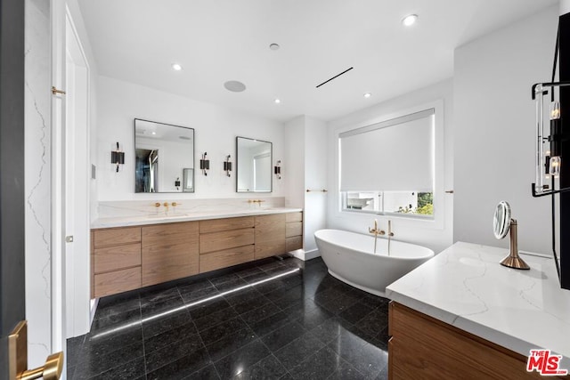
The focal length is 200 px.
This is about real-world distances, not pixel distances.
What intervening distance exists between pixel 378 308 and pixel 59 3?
319cm

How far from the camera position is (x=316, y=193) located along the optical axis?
12.3 feet

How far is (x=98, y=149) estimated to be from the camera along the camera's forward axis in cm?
236

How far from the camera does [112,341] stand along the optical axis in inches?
64.6

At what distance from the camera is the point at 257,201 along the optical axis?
12.0ft

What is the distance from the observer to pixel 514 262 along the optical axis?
1136 mm

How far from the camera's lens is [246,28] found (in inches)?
67.1

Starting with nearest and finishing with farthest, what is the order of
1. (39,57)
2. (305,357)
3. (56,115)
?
(39,57) < (56,115) < (305,357)

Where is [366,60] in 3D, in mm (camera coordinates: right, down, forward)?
(847, -1351, 2088)

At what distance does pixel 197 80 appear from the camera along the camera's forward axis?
2.50 metres

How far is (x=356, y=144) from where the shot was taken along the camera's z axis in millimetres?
3416

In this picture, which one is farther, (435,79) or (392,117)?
(392,117)

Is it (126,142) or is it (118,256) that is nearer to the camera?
(118,256)

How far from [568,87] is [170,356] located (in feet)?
8.61

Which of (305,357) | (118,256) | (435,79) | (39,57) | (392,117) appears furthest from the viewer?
(392,117)

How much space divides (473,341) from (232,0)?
2.27m

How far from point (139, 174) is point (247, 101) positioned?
1826 millimetres

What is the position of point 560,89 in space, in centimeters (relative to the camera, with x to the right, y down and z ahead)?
(105, -38, 77)

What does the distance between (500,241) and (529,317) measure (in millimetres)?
1200

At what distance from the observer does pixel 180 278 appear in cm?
270

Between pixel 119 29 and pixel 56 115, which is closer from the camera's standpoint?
pixel 56 115

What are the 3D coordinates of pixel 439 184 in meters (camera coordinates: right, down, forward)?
(1.93, -0.07, 2.50)

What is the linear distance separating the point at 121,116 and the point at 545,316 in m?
3.72
